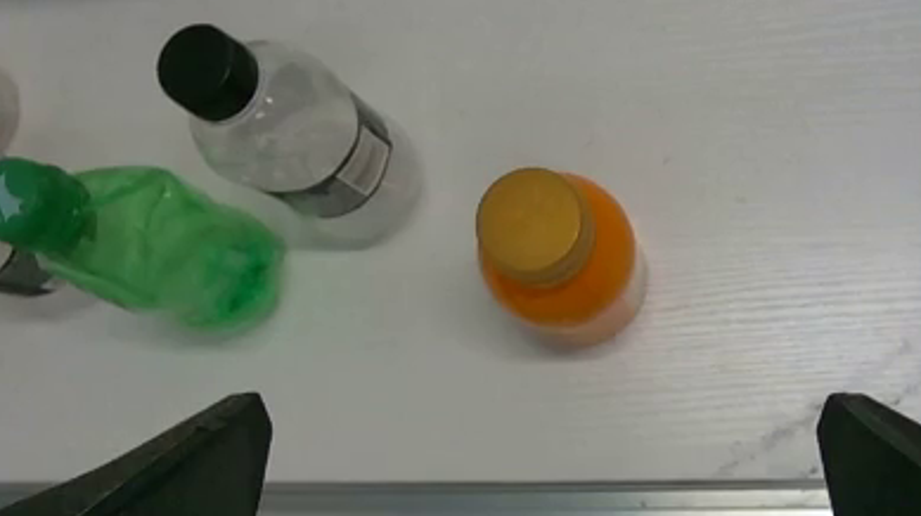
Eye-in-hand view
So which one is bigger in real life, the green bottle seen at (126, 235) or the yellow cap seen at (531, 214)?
green bottle

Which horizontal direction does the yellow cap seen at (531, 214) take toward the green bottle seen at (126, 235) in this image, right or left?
left

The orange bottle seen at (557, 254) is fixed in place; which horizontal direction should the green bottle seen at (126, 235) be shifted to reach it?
right

